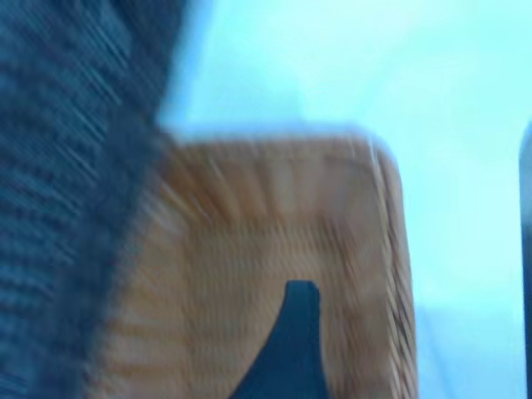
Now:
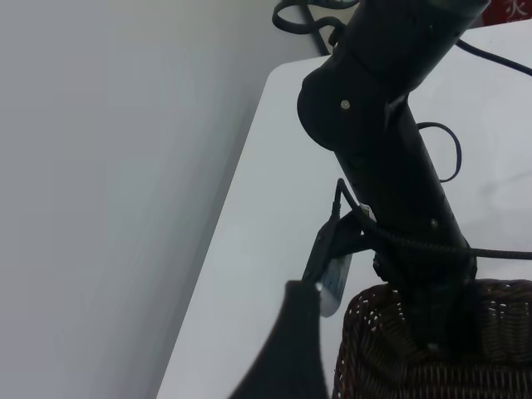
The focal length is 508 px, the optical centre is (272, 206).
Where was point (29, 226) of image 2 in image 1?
out of view
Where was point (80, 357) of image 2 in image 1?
out of view
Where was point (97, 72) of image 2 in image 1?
out of view
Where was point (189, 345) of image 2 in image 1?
out of view
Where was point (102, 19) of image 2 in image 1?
out of view
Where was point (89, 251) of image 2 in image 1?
out of view
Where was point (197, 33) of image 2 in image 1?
out of view
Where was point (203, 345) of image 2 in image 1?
out of view
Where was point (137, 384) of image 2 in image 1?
out of view
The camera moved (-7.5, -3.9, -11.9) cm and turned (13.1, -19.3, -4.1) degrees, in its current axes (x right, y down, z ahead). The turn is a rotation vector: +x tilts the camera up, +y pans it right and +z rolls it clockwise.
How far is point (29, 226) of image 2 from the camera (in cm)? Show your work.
Same point in image 1: out of view, so can't triangulate
Estimated depth ≈ 60.3 cm
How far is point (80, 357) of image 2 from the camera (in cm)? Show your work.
Same point in image 1: out of view, so can't triangulate
Estimated depth ≈ 67.1 cm
